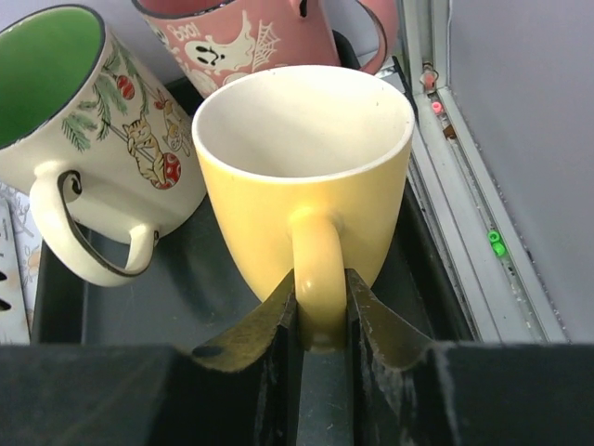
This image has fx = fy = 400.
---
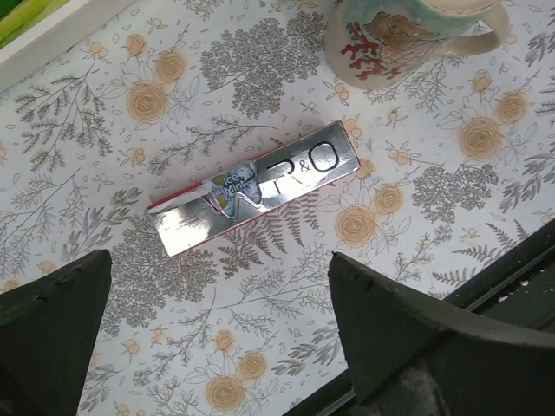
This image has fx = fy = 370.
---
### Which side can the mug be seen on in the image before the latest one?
left

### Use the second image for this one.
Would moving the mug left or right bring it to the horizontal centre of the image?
left

